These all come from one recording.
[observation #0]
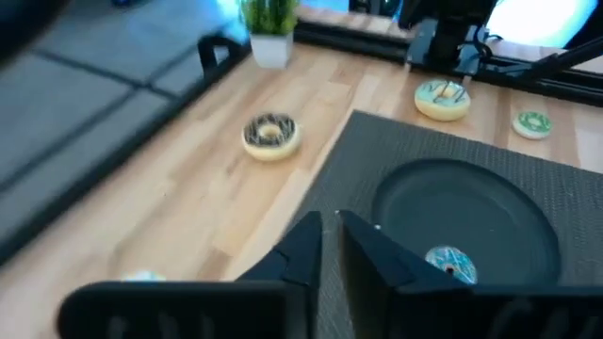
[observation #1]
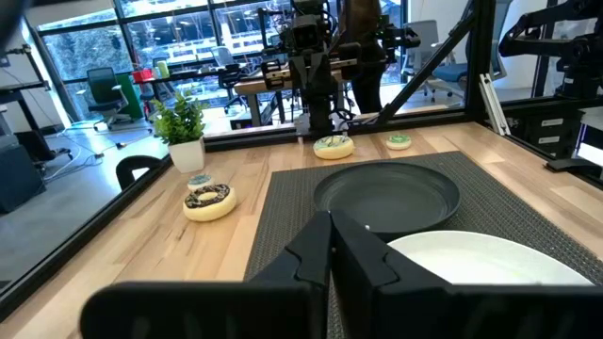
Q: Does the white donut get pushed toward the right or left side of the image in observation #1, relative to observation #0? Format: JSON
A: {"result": "left"}
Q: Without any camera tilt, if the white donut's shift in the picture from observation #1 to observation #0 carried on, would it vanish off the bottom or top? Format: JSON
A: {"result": "top"}
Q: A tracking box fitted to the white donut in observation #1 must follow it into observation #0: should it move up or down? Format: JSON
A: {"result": "up"}
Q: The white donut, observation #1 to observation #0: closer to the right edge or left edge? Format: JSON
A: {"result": "right edge"}
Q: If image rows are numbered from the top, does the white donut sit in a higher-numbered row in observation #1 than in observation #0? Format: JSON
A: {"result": "yes"}
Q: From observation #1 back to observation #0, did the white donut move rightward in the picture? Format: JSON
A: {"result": "yes"}
